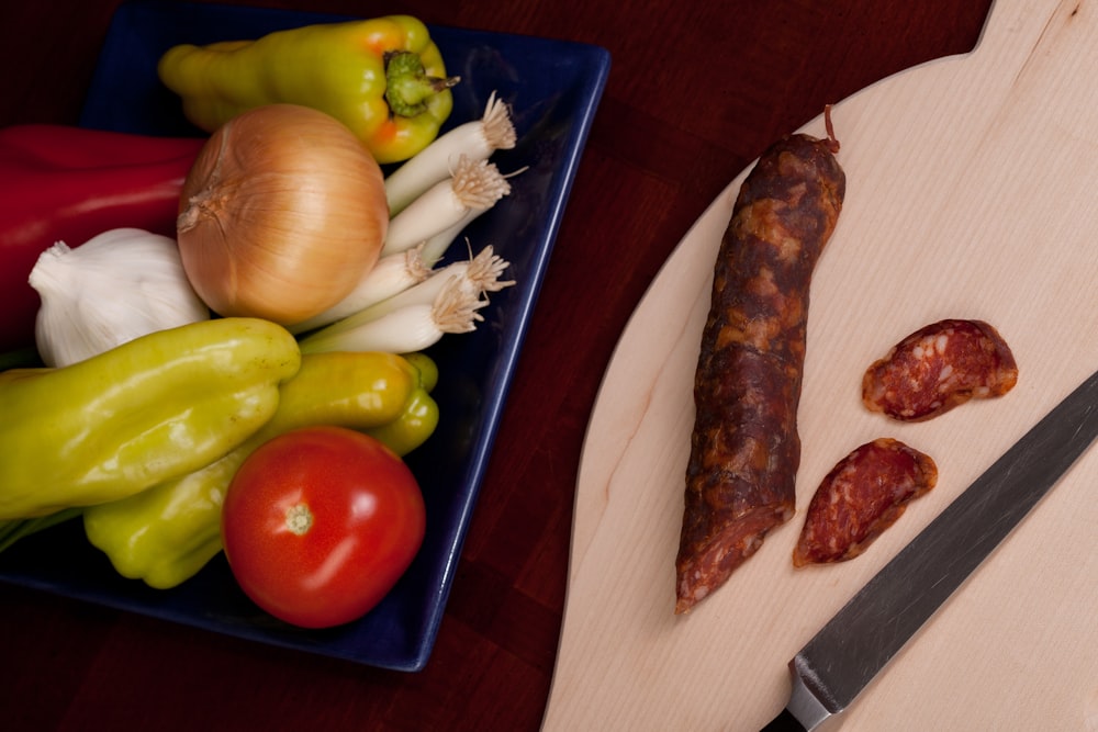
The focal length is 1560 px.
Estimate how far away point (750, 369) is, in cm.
54.8
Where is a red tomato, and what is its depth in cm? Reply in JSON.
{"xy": [321, 526], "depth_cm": 55.2}
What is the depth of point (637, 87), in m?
0.65
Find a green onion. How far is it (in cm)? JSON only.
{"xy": [417, 312], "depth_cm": 59.9}
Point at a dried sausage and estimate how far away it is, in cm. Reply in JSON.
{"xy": [754, 360], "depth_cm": 54.9}
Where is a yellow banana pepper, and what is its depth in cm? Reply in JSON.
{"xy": [195, 497], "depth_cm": 59.0}
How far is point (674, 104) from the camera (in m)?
0.64
